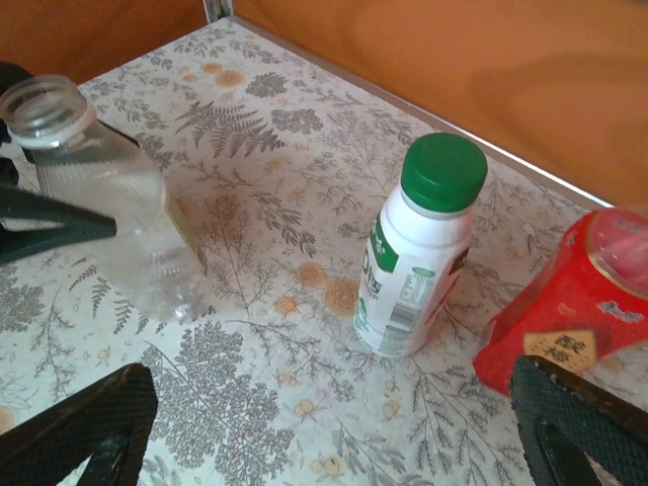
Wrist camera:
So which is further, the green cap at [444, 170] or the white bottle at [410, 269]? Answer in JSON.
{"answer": "white bottle"}
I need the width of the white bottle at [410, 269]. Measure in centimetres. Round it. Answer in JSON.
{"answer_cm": 6}
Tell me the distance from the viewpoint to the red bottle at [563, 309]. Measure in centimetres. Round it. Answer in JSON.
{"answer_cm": 21}
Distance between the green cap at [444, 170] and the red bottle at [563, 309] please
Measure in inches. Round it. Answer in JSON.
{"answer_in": 4}
